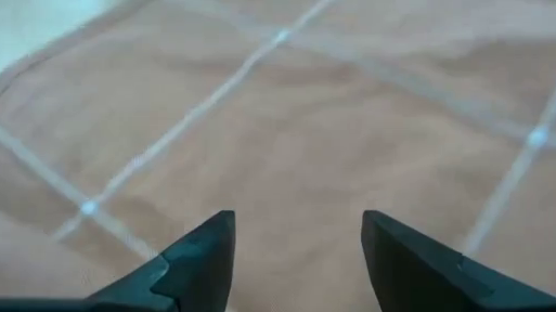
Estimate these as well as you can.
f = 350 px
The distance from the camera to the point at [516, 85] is 0.233 m.
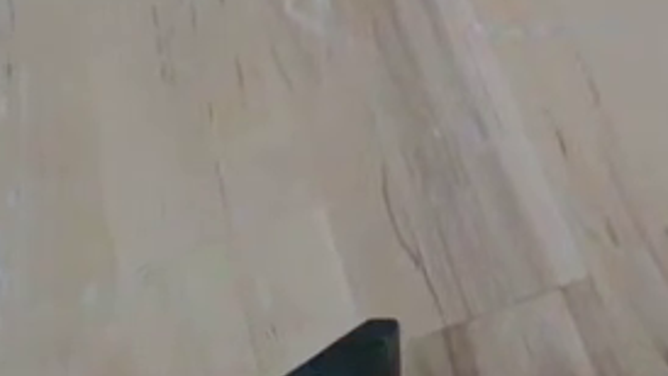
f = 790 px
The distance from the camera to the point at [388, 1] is 0.180 m.
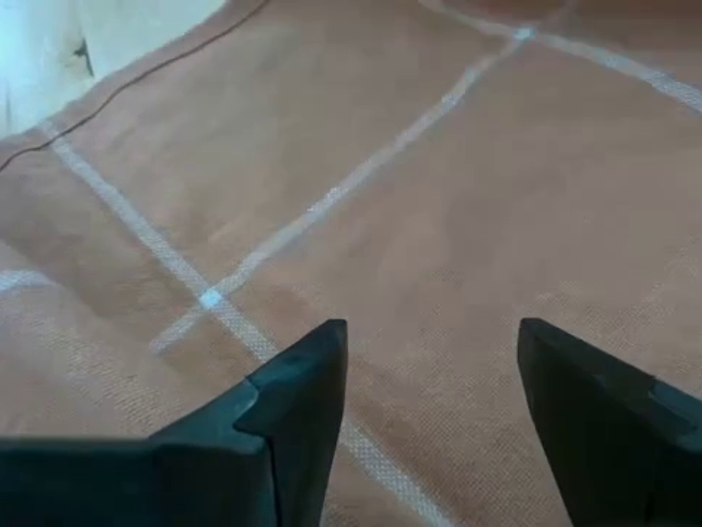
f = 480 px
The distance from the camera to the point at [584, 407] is 0.075 m.
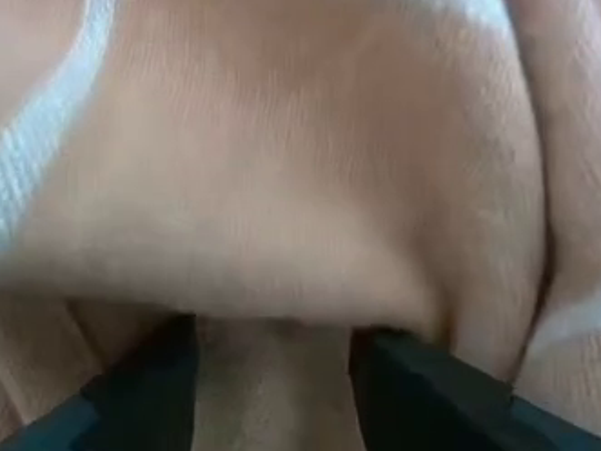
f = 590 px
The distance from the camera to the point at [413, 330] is 0.101 m.
